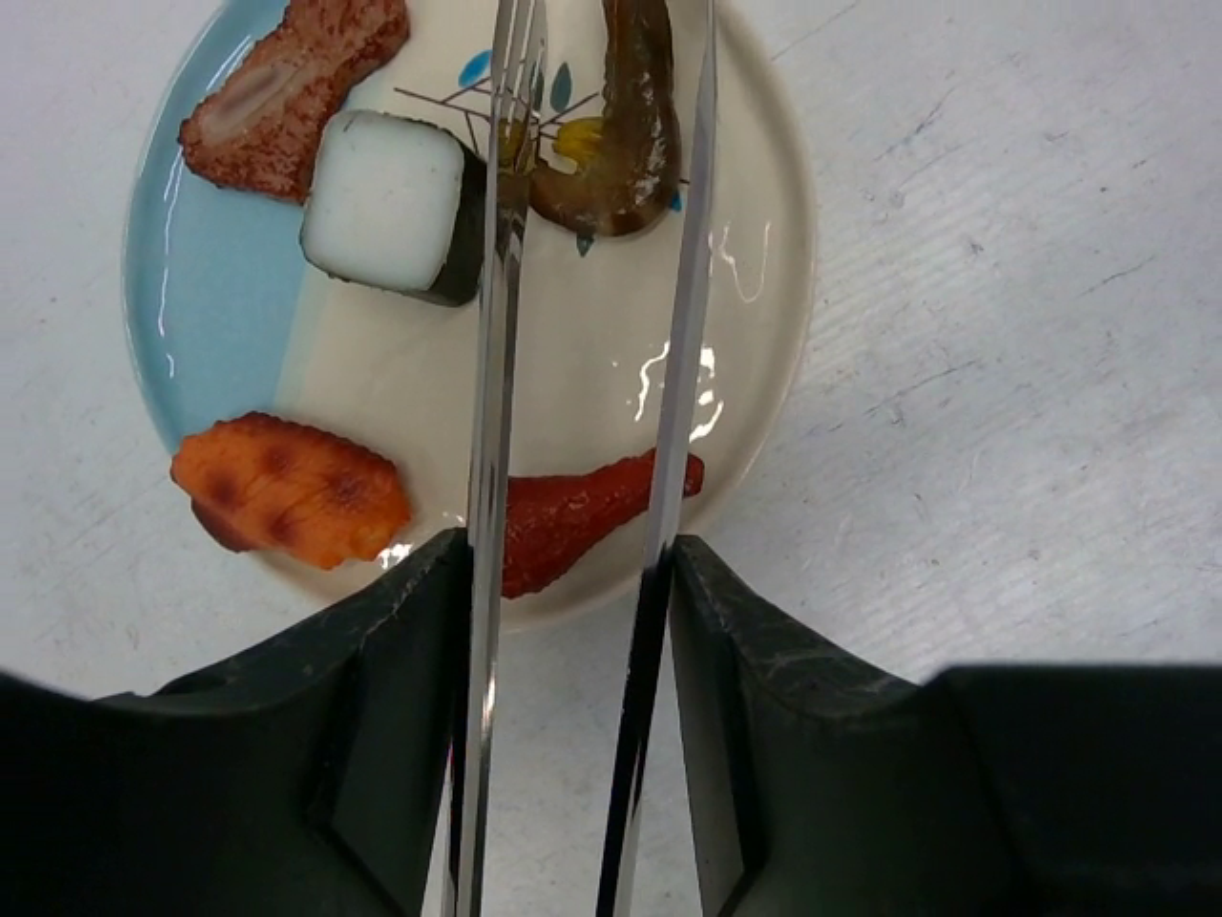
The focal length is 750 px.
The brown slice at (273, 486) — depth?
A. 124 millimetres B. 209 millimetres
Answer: B
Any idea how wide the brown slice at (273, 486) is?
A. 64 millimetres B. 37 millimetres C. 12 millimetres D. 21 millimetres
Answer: B
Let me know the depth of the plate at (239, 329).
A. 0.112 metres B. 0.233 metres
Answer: B
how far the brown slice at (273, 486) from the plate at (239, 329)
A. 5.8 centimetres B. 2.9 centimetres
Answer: A
